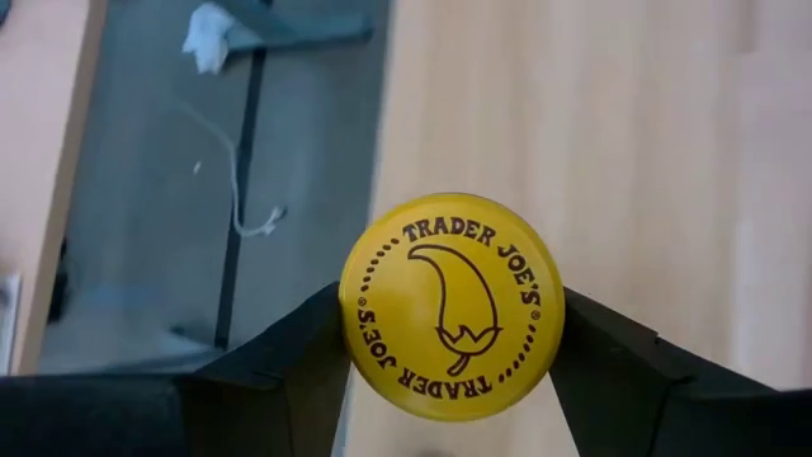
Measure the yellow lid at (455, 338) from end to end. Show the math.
Real size ≈ 4.6 cm
Opposite edges: (443, 195), (462, 419)
Apparent size = √((462 - 443)² + (419 - 195)²) = 225 px
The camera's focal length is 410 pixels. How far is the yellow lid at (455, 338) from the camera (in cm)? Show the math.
Depth = focal length · real size / apparent size = 410 · 4.6 / 225 = 8.4 cm
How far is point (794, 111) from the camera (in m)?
0.177
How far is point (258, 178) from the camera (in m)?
1.557
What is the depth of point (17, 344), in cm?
66.2
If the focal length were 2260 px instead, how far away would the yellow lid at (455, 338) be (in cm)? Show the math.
Depth = focal length · real size / apparent size = 2260 · 4.6 / 225 = 46.2 cm
